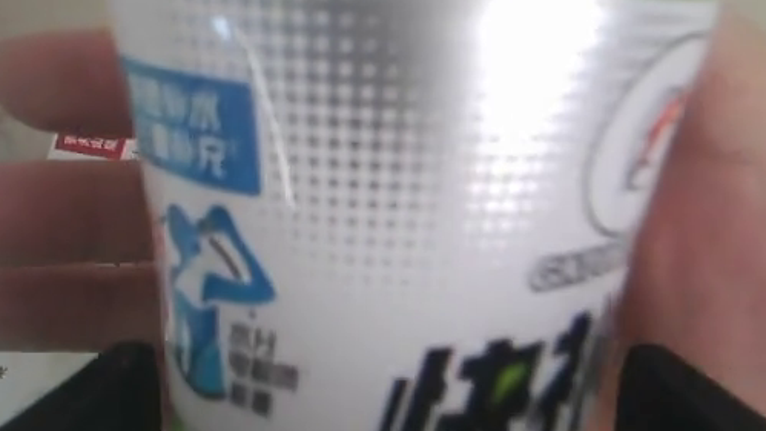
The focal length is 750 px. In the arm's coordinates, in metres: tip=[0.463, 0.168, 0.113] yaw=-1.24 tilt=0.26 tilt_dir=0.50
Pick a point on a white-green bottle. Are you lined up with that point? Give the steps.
White-green bottle: at (350, 410)
Spot straight below the gripper: (383, 388)
Offset right in the image ≈ -0.002 m
Offset up in the image ≈ 0.012 m (measured in the arm's xy plane; from this camera angle, the point appears below the landing spot)
Image right, in the arm's axes = (cos(yaw), sin(yaw)) = (cos(-1.24), sin(-1.24)) = (0.325, -0.946)
Image up, in the arm's axes = (-sin(yaw), cos(yaw)) = (0.946, 0.325)
Move = offset right × image right + offset up × image up = -0.002 × (0.325, -0.946) + 0.012 × (0.946, 0.325) = (0.011, 0.006) m
New position = tip + move = (0.463, 0.168) + (0.011, 0.006) = (0.474, 0.174) m
Length of the move = √(0.011² + 0.006²) = 0.013 m
Lined up (within 0.02 m)? 0.013 < 0.02, so yes
